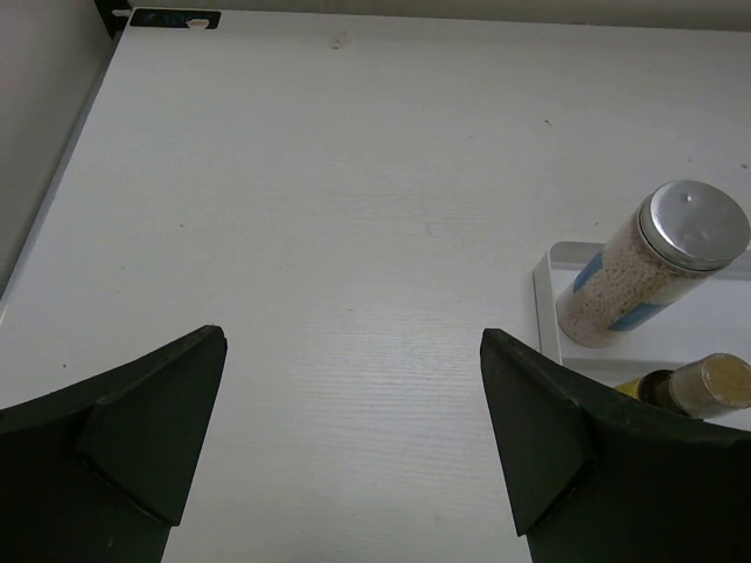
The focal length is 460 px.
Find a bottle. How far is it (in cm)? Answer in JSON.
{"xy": [687, 231], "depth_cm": 26.2}
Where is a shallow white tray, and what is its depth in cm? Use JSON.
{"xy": [710, 321], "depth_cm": 39.7}
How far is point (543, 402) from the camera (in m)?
0.097
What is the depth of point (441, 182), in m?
0.467
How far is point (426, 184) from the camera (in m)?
0.465
